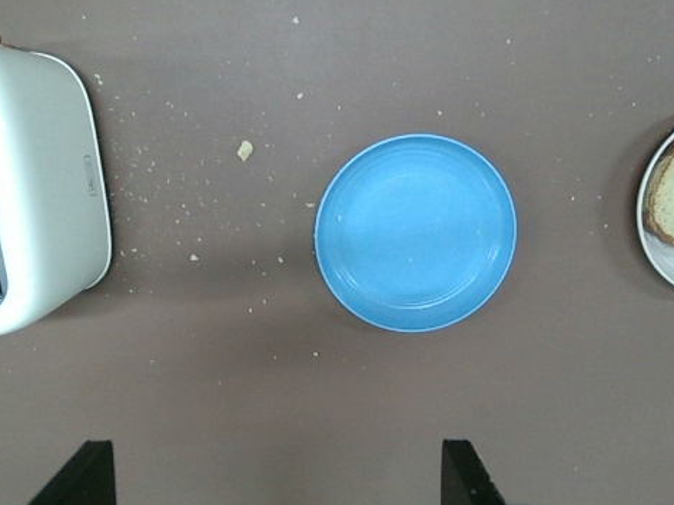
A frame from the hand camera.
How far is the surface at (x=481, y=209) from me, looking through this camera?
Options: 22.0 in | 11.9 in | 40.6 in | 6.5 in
22.0 in
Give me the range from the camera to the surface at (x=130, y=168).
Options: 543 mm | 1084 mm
543 mm
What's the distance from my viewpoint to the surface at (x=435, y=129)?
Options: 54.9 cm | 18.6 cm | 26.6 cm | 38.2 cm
54.9 cm
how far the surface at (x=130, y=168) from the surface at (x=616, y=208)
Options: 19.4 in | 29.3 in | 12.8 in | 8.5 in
19.4 in
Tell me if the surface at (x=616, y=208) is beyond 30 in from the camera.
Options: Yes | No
No
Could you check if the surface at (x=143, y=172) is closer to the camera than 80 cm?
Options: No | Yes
Yes
